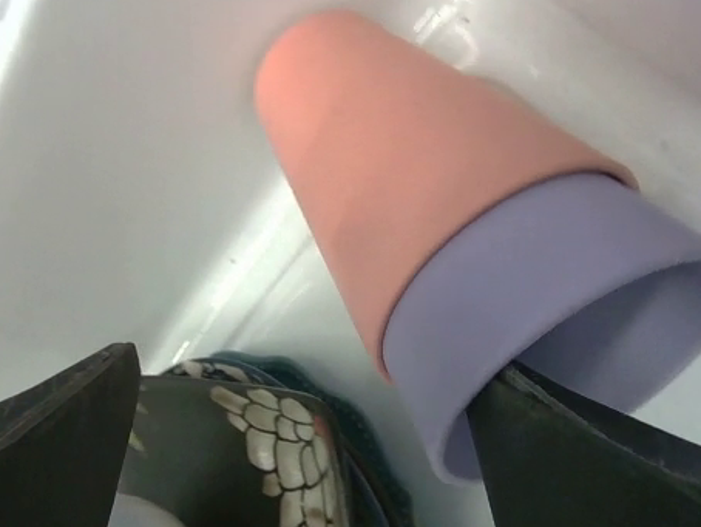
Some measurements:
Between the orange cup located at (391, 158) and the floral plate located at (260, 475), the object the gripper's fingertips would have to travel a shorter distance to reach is the orange cup.
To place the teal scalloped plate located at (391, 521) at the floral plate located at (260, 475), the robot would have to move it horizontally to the left in the image.
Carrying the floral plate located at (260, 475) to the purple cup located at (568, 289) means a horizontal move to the right in the frame.
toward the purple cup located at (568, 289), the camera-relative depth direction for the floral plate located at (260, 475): closer
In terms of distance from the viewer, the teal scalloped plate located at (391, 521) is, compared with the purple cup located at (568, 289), farther.
